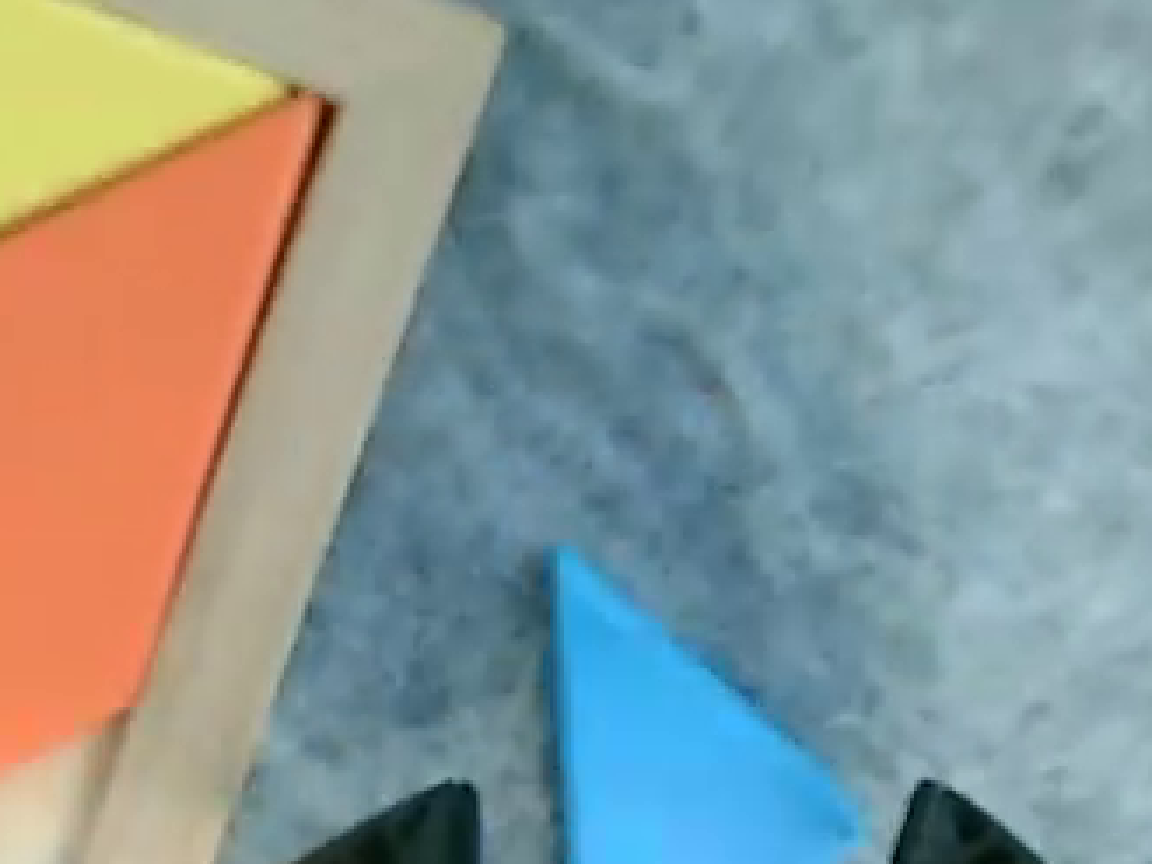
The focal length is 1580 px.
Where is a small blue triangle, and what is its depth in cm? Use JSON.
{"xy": [674, 813], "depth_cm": 13.0}
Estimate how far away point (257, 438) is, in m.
0.119
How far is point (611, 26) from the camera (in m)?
0.127
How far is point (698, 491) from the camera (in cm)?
13.2
